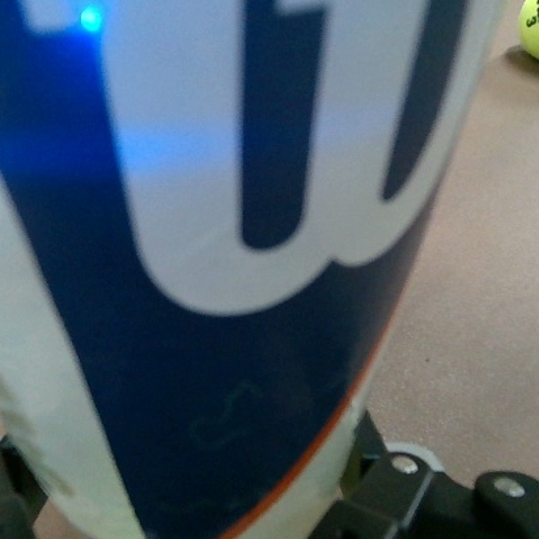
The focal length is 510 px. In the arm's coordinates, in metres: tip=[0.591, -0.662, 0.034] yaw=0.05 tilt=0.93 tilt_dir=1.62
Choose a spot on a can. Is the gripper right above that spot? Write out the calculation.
Can: pixel (207, 173)
Where the gripper would land: (208, 473)
Offset right in the image ≈ 0.006 m
Offset up in the image ≈ -0.016 m (measured parallel to the ground, though from here the point appears above the landing spot)
Image right, in the arm's axes = (cos(yaw), sin(yaw)) = (cos(0.05), sin(0.05)) = (0.999, 0.050)
Image up, in the arm's axes = (-sin(yaw), cos(yaw)) = (-0.050, 0.999)
Move = offset right * image right + offset up * image up = 0.006 * (0.999, 0.050) + (-0.016) * (-0.050, 0.999) = (0.007, -0.016) m
New position = tip + move = (0.591, -0.662) + (0.007, -0.016) = (0.598, -0.678) m
Length of the move = sqrt(0.007^2 + (-0.016)^2) = 0.017 m
Lined up (within 0.02 m)? 0.017 < 0.02, so yes
